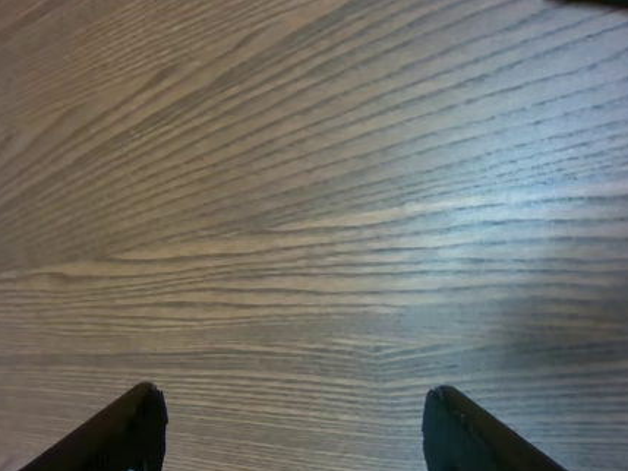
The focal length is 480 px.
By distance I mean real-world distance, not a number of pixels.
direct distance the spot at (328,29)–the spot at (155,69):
12.9cm.
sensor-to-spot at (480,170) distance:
23.1cm.
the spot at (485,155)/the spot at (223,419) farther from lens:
The spot at (223,419).
